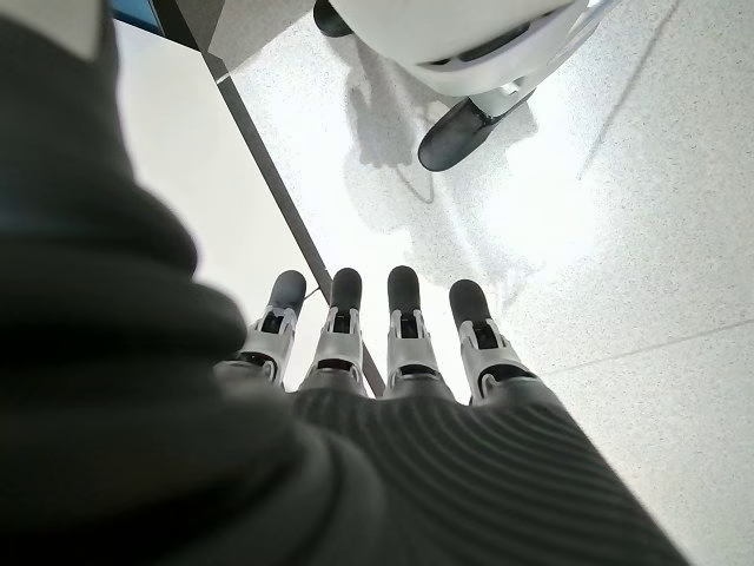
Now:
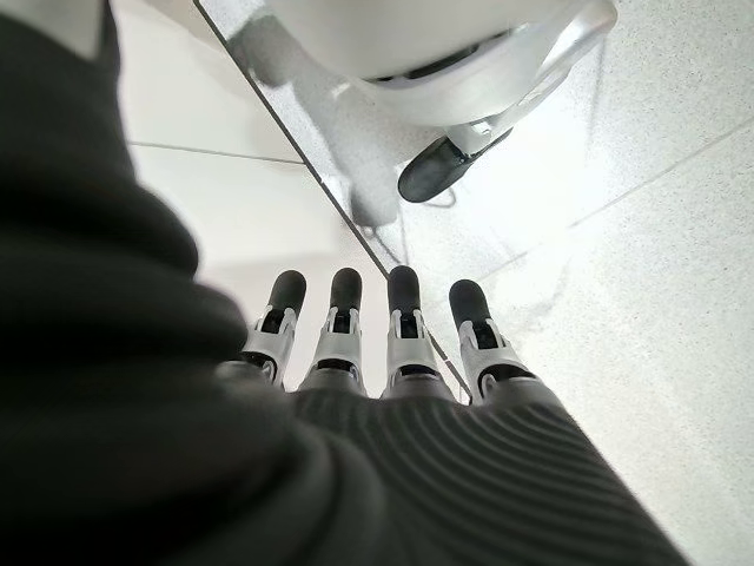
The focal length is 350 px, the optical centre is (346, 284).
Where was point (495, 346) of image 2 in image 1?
on the gripper
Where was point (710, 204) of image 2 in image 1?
[661, 388]
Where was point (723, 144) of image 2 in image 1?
[684, 345]
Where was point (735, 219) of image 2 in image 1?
[679, 404]
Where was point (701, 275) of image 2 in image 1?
[641, 438]
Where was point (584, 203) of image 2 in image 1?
[556, 359]
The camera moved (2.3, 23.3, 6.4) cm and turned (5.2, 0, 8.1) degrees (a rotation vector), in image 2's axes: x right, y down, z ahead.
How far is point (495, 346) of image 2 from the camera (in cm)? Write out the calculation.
Same point in image 1: it moves with the camera, so can't triangulate
Depth by eye ≈ 9.8 cm
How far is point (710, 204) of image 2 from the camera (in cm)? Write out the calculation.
Same point in image 1: (661, 388)
Lens distortion: small
Corrected for the turn = (661, 388) rotated by (-5.2, 0, -8.1) degrees = (683, 376)
Shift in y = 376 - 204 = 172 px
Pixels from centre = 376 - 284 = 92 px
Depth = (focal length × move down - pixels from centre × move ahead) / shift = (350 × 23.3 - 92 × 6.4) / 172 = (8155 - 588.8) / 172 = 7566.2 / 172 = 44.0 cm
